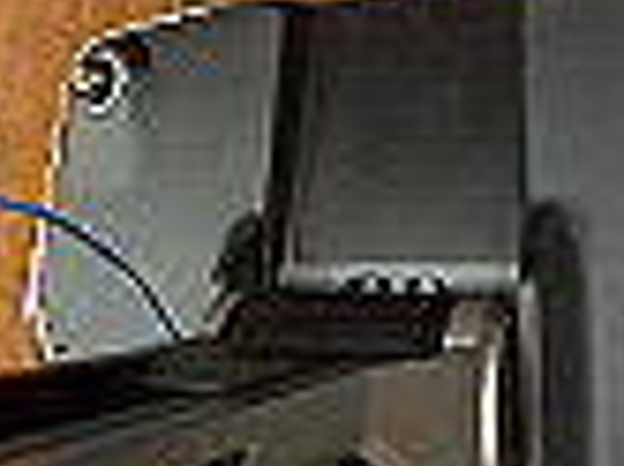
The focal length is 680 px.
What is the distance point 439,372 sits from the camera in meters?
0.297

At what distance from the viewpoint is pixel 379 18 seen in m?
0.531

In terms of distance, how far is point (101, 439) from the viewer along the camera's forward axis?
174 mm

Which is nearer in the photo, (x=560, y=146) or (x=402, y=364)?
(x=402, y=364)

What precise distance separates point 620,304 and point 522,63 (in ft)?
0.524

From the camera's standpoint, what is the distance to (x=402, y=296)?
35.9cm

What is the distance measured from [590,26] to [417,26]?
0.147m

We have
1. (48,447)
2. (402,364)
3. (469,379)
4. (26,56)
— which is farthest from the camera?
(26,56)

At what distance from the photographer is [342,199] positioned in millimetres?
504

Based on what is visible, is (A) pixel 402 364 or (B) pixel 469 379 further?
(B) pixel 469 379

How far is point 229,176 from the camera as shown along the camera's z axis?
517 millimetres

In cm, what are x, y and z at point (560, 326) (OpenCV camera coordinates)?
(13.7, 5.2, 37.0)

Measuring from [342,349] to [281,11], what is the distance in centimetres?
30.0

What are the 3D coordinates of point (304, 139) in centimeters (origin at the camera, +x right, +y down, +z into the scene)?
(-0.5, -7.3, 52.4)

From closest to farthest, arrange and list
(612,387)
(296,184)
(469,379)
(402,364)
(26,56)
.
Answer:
1. (402,364)
2. (469,379)
3. (612,387)
4. (296,184)
5. (26,56)

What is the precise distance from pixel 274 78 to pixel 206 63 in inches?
2.68

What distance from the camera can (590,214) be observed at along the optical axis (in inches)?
15.18

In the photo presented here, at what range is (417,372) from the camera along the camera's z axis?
0.283 meters

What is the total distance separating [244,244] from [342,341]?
0.170 metres

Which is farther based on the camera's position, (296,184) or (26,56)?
(26,56)

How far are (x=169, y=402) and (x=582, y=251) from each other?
0.260 metres

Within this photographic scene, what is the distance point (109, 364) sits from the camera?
0.274 metres

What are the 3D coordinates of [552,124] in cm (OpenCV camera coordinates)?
(14.7, -6.7, 40.2)
